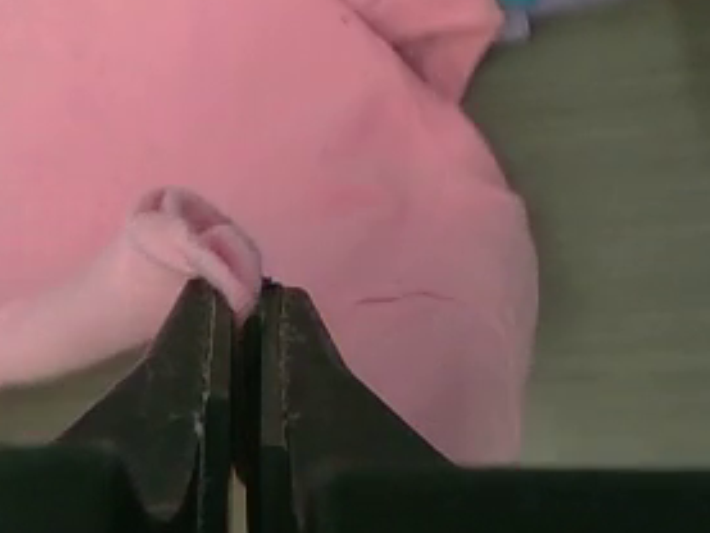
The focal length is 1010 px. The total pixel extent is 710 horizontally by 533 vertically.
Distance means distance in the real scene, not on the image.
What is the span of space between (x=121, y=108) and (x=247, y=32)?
0.188ft

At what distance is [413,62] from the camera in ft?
1.377

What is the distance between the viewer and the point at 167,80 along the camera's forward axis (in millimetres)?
381

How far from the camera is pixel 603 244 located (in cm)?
43.7

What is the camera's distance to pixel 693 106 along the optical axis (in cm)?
44.0

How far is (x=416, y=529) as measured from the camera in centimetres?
3.4

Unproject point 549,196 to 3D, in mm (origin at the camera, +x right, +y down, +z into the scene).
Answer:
(84, -32, 447)

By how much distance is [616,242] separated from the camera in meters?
0.436

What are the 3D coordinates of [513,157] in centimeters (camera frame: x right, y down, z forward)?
(7.0, -4.9, 45.4)

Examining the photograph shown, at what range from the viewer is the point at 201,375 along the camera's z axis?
10.2cm

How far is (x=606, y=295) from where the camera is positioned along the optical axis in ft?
1.419

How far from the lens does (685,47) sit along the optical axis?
1.461ft

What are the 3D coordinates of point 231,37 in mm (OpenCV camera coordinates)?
(-48, -89, 382)
